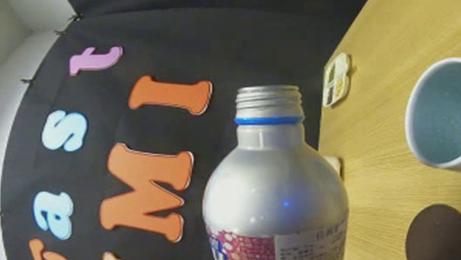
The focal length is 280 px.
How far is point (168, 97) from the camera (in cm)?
66.8
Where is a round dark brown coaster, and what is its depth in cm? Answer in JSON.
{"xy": [436, 246], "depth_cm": 17.2}
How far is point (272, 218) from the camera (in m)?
0.097
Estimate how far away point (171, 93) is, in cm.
66.9
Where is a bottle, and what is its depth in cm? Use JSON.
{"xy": [274, 196], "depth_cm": 9.8}
